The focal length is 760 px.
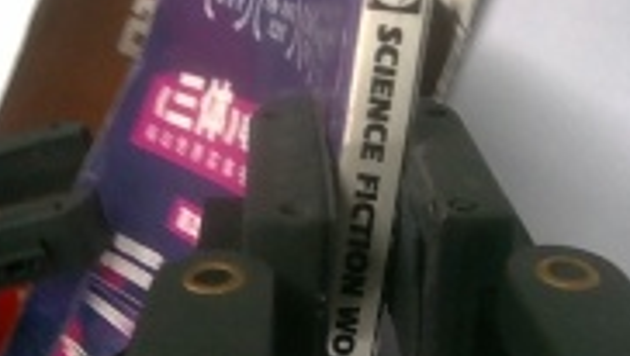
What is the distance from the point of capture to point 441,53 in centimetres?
18.9

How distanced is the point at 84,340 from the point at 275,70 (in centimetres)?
10.7

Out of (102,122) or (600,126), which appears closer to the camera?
(600,126)

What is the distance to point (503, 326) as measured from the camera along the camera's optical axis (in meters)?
0.07

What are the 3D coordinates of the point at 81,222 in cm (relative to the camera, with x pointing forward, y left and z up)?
(21.8, 6.8, -1.3)

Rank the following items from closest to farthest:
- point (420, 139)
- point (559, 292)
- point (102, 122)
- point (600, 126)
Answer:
point (559, 292) → point (420, 139) → point (600, 126) → point (102, 122)

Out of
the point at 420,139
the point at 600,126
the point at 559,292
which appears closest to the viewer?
the point at 559,292

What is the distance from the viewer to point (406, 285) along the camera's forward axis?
0.09 m

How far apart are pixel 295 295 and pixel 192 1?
16.5 cm

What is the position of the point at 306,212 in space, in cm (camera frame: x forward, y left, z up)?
(7.8, 0.1, -0.3)

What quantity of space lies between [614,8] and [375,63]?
0.10 meters

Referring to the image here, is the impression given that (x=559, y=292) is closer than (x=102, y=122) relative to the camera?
Yes

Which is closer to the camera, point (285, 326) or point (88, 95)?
point (285, 326)

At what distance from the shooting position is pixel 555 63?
17.2 centimetres

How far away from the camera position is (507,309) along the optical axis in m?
0.07

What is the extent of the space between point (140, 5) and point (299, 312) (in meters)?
0.22

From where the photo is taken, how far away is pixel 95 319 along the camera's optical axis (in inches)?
9.24

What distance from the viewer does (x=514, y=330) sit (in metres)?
0.07

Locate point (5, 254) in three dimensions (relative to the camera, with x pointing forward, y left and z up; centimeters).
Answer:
(21.3, 8.8, -2.1)

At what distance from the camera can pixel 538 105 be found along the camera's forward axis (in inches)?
6.78

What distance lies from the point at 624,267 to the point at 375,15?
0.10 m

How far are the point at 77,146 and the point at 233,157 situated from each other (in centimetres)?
7.4

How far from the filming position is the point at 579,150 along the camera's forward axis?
6.47 inches
